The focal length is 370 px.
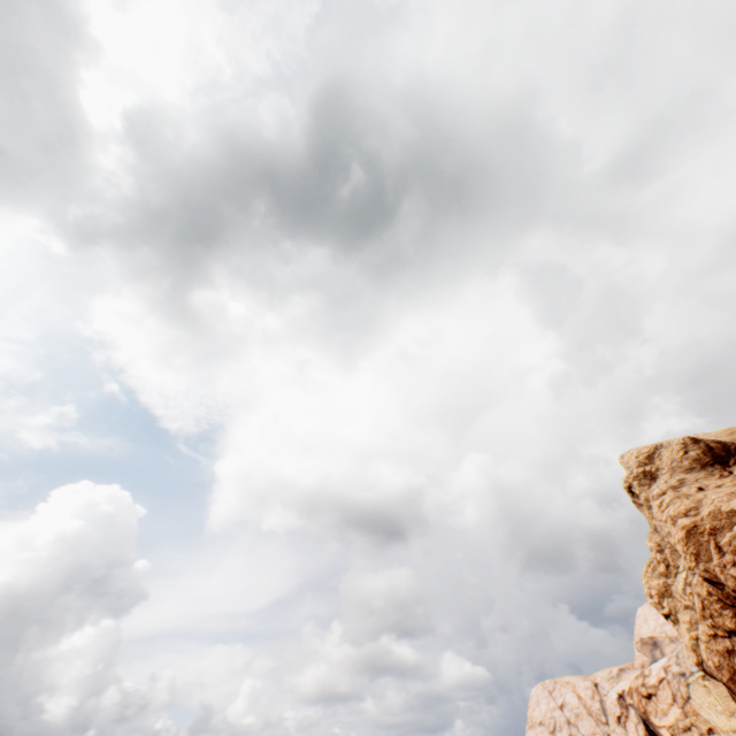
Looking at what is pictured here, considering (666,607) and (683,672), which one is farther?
(683,672)

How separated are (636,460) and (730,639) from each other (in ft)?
58.6

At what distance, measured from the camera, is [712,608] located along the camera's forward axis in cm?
2345

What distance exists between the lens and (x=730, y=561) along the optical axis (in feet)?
73.7

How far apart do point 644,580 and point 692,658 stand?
6.04 metres

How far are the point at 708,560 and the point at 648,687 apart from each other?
284 feet

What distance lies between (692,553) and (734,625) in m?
3.99

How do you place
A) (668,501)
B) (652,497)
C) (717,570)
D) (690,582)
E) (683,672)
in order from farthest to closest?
(683,672)
(652,497)
(668,501)
(690,582)
(717,570)

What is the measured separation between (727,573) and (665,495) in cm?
994

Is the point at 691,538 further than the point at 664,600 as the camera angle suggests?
No

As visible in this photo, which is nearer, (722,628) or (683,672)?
(722,628)

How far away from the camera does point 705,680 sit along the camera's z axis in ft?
200

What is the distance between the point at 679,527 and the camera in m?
25.1

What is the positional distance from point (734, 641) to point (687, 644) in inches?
147

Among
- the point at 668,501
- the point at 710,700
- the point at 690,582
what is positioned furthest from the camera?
the point at 710,700

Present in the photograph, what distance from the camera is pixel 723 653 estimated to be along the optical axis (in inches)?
901

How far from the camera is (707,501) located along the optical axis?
27734mm

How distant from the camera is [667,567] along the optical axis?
1119 inches

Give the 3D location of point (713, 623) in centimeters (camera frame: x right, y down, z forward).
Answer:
(2191, 1622, 2333)

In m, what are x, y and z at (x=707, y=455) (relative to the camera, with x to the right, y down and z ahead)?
(30.76, 7.96, 33.31)

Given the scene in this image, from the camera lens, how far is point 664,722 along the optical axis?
73.2 m

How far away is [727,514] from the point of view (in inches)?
927

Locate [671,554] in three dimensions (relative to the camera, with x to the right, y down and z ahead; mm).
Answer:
(23532, 14512, 28578)
